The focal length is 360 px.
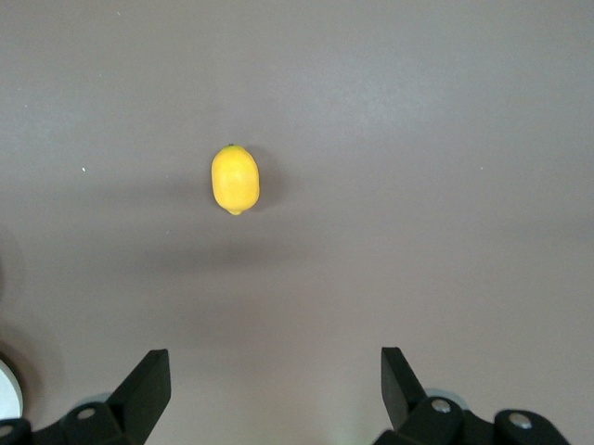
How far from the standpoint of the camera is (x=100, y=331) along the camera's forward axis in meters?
0.570

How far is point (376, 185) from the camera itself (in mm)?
508

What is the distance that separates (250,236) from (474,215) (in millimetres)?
328

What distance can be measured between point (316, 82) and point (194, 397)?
534mm

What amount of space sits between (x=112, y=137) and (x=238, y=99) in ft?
0.606

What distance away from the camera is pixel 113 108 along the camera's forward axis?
48.6cm

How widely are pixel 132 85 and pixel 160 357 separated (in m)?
0.447

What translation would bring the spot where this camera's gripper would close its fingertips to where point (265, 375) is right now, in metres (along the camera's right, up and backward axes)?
(-0.044, -0.188, -0.424)

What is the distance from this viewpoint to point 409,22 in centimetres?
45.6

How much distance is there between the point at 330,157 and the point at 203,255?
0.237m

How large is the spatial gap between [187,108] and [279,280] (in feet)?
0.912

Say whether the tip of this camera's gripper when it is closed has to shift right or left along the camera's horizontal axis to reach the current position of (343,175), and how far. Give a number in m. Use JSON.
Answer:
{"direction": "right", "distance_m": 0.073}

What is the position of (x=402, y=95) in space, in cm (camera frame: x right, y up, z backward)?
(13.8, 17.2, -47.8)

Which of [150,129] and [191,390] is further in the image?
[191,390]

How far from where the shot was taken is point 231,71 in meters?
0.473

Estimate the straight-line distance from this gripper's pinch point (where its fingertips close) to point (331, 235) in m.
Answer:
0.371

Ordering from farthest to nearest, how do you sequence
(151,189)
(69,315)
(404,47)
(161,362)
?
(69,315), (151,189), (404,47), (161,362)

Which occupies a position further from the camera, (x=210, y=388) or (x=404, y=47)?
(x=210, y=388)

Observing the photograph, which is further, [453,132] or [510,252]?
[510,252]

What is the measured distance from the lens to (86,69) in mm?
474

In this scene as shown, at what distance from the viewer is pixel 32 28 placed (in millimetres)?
462

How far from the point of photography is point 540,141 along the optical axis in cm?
49.1

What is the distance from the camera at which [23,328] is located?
0.569 meters

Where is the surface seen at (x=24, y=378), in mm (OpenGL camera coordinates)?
(-457, -258, -592)

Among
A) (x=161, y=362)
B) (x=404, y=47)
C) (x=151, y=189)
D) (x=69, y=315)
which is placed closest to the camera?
(x=161, y=362)

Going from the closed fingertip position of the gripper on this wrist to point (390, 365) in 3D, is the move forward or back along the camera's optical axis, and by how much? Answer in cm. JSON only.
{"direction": "back", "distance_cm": 3.2}

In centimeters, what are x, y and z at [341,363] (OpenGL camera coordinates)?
(6.8, -22.7, -58.1)
